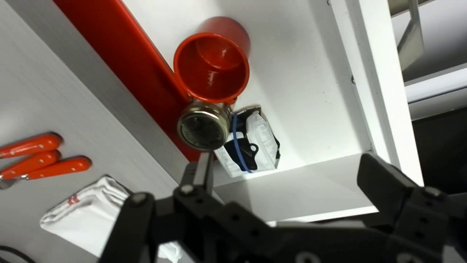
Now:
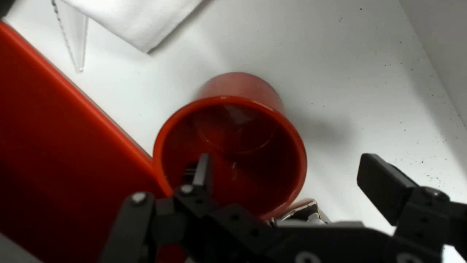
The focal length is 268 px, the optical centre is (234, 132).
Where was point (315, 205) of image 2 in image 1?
[259, 107]
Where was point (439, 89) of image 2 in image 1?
[339, 52]
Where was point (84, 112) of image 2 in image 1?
[126, 23]
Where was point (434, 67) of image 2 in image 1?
[337, 38]
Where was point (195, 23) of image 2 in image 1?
out of view
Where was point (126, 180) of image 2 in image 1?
[146, 73]
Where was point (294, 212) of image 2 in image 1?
[247, 111]
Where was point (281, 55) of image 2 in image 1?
[254, 12]
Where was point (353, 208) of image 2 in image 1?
[282, 116]
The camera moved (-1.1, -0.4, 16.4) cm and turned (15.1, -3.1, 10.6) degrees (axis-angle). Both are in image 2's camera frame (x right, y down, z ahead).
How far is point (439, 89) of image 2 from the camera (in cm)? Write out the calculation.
In image 1: (339, 52)
Lens distortion: small
Corrected for the turn = (339, 52) rotated by (-15.1, 3.1, -10.6) degrees = (340, 105)
Shift in x = 340 - 439 = -99 px
Pixels from centre = 340 - 234 = 106 px
Depth = (focal length * move right - pixels from centre * move ahead) / shift = (268 * (-1.1) - 106 * 16.4) / (-99) = (-294.8 - 1738.4) / (-99) = -2033.2 / (-99) = 20.5 cm
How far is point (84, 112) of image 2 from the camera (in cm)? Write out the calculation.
In image 1: (126, 23)
Lens distortion: small
Corrected for the turn = (126, 23) rotated by (-15.1, 3.1, -10.6) degrees = (138, 118)
Shift in x = 138 - 84 = 54 px
Pixels from centre = 138 - 234 = -96 px
Depth = (focal length * move right - pixels from centre * move ahead) / shift = (268 * (-1.1) - (-96) * 16.4) / 54 = (-294.8 - (-1574.4)) / 54 = 1279.6 / 54 = 23.7 cm
